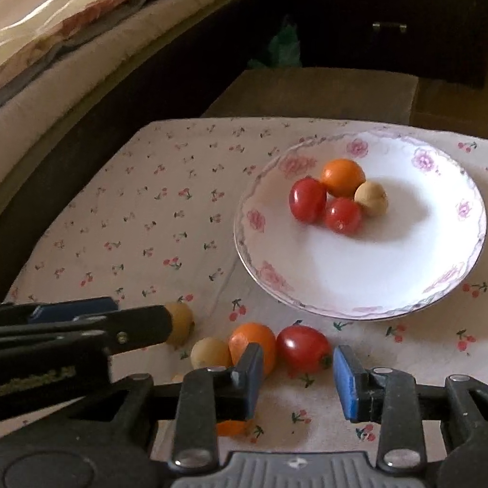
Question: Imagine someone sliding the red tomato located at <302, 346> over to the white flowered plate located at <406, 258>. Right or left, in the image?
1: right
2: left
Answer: 1

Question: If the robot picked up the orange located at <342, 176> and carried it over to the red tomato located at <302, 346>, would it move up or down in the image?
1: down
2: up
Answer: 1

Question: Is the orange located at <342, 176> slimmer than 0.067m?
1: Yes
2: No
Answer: 1

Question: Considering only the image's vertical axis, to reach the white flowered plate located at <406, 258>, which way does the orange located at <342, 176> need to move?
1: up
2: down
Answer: 2

